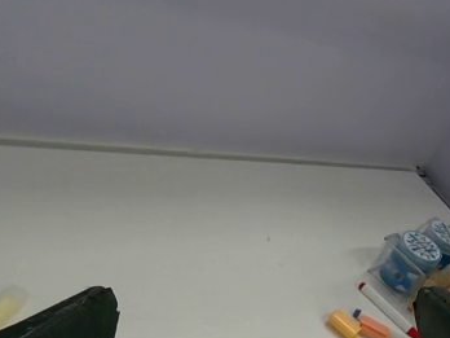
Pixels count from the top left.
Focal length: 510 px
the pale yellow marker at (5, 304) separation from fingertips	42 centimeters
